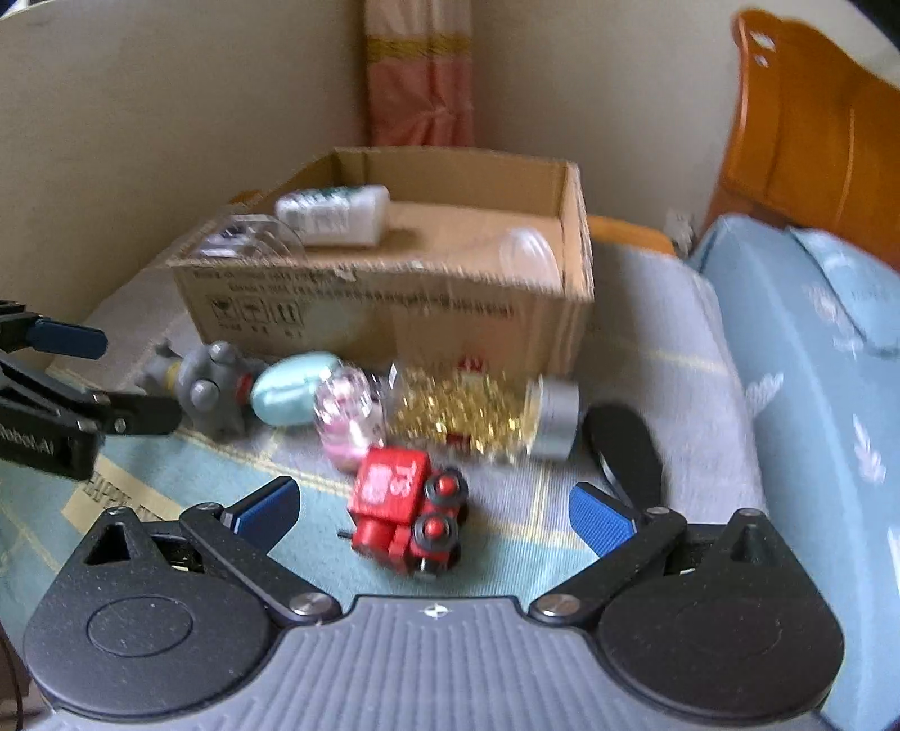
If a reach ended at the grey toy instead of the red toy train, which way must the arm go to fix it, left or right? right
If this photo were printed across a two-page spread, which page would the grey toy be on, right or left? left
